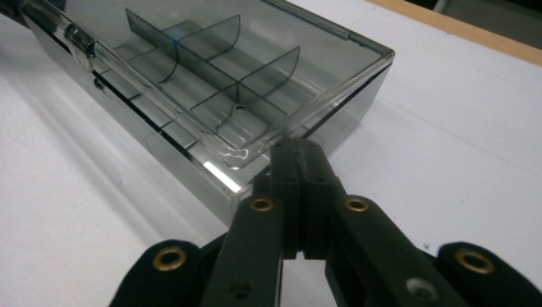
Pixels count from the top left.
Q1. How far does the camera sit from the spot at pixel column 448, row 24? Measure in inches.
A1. 13.4

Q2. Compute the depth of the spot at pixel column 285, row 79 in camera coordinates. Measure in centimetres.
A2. 20.7

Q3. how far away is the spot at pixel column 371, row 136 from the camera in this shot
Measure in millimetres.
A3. 180

